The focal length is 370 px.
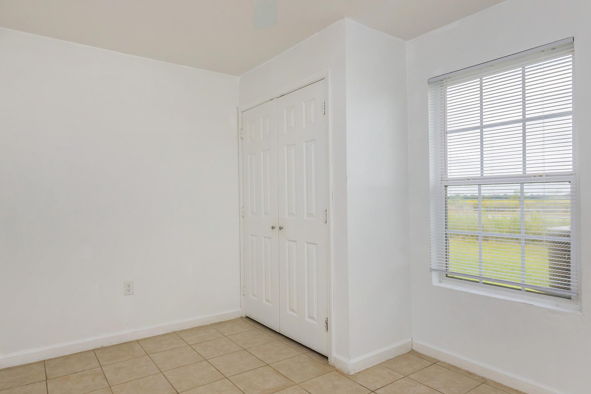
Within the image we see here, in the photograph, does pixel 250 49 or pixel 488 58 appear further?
pixel 250 49

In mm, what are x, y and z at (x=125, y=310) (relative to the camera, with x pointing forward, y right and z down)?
(3174, -1443, 960)

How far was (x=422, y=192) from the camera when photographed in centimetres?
282

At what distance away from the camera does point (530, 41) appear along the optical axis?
86.2 inches

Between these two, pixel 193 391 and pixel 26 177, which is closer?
pixel 193 391

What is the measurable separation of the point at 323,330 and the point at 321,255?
56 centimetres

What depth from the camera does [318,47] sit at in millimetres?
2770

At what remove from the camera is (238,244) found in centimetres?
382

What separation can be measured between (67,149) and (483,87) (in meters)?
3.16

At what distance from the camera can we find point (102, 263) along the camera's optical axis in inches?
121

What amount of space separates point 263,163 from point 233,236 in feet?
2.83

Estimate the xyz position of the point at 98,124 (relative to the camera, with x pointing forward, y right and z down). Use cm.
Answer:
(309, -163, -60)

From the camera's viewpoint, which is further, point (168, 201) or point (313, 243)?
point (168, 201)

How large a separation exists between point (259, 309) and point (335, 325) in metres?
1.11

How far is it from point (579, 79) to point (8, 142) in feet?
12.4

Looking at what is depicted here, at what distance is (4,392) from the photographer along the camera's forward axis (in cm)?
238

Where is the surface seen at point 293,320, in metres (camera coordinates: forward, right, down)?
(3.08, -0.01, 1.03)

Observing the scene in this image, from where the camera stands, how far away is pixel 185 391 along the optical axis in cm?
234

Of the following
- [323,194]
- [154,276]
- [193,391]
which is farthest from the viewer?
[154,276]

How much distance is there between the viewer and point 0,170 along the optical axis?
271 cm

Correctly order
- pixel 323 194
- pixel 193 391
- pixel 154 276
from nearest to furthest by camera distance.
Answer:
pixel 193 391, pixel 323 194, pixel 154 276

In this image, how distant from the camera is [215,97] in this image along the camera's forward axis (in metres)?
3.69

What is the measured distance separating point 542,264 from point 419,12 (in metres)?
1.80
